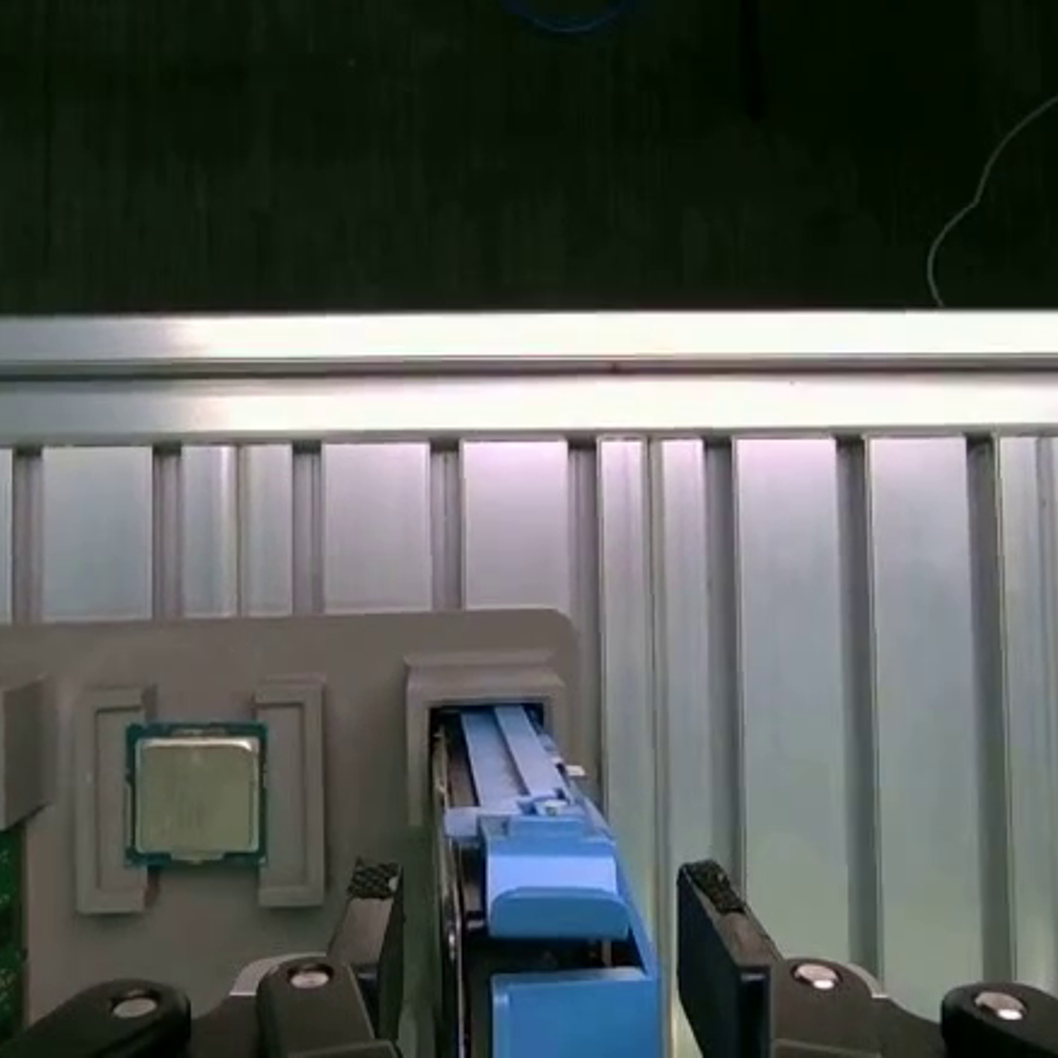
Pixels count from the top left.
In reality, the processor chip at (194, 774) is 3.4 centimetres wide.
